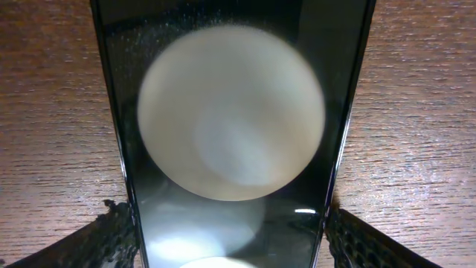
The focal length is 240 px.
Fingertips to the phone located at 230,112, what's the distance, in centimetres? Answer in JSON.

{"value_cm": 4.6}

